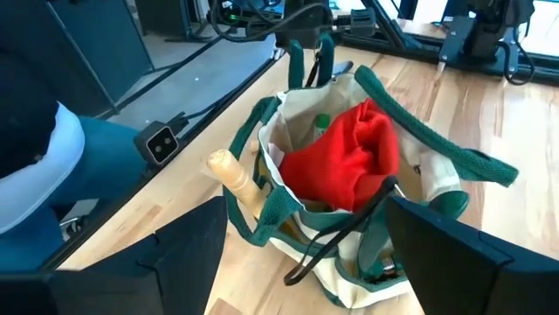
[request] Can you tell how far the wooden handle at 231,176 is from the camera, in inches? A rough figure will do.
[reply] It's roughly 7 in from the lens.
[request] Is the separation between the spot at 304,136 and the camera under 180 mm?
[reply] no
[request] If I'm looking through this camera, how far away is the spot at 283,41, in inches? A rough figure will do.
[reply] Approximately 16 in.
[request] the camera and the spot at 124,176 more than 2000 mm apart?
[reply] no
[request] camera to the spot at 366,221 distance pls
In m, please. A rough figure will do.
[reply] About 0.18 m from the camera.
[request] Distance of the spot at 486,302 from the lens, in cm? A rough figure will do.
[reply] 6 cm, roughly.
